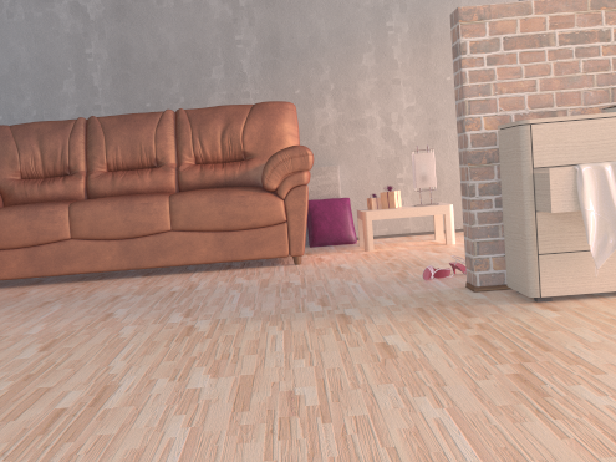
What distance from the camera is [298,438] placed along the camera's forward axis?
6.80 feet

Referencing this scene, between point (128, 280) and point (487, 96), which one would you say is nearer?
point (487, 96)

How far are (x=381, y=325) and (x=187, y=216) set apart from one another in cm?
273

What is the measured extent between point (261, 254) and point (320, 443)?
4084mm

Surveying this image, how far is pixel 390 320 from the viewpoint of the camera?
142 inches

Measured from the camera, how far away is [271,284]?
5.11 m

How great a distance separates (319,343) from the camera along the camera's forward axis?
127 inches

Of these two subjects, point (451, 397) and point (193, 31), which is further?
point (193, 31)

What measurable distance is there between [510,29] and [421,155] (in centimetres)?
273

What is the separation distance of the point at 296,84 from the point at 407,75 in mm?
771

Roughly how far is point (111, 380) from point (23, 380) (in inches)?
11.1

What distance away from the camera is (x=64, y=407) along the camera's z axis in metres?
2.54

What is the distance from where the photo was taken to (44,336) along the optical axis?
12.7 feet

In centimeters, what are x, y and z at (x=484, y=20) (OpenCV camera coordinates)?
(65, -77, 415)

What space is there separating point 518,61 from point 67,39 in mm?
4394

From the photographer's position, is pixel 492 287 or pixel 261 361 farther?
pixel 492 287

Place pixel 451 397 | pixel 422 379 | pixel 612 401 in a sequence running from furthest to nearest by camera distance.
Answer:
pixel 422 379
pixel 451 397
pixel 612 401

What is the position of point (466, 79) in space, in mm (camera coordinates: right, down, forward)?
(581, -559, 4157)

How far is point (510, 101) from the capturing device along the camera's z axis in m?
4.16

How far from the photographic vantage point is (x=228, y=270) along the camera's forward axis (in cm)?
608

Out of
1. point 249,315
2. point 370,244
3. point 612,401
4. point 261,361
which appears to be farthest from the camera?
point 370,244

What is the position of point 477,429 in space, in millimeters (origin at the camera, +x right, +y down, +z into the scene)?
(313, 368, 2051)

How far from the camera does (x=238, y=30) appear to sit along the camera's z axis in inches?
305
